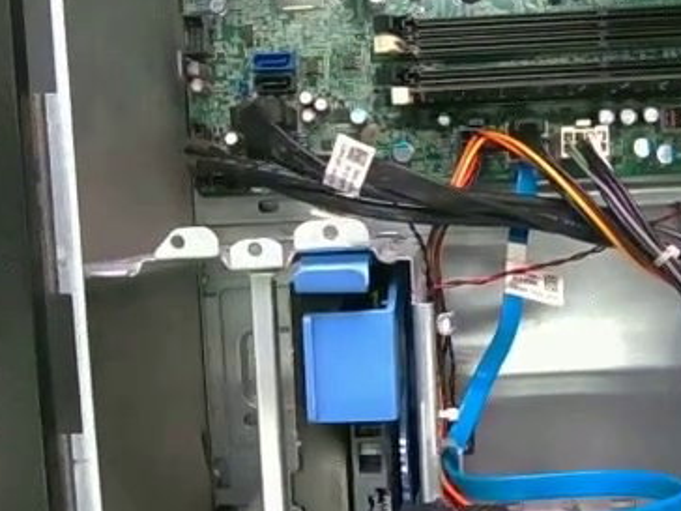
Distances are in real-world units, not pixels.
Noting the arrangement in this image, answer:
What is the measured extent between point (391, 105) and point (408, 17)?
0.117 feet

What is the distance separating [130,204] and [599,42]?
0.190 m

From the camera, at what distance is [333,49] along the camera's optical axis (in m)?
0.310

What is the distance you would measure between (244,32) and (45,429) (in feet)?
0.643

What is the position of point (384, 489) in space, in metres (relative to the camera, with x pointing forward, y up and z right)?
(0.181, -0.057, 0.011)

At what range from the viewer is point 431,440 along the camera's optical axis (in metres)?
0.185

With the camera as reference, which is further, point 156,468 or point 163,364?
point 163,364

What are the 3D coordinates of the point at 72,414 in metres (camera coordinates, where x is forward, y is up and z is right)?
(0.173, -0.036, -0.060)

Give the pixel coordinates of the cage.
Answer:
(247, 358)

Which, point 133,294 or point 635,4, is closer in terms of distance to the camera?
point 133,294

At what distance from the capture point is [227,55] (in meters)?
0.316

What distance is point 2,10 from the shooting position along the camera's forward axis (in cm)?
16.2

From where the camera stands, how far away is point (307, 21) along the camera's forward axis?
311 mm

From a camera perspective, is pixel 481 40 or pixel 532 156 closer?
pixel 532 156

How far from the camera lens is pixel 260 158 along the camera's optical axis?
0.291 meters

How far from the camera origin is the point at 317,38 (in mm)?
311

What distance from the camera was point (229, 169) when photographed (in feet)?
0.891

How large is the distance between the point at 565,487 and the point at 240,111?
0.557 ft
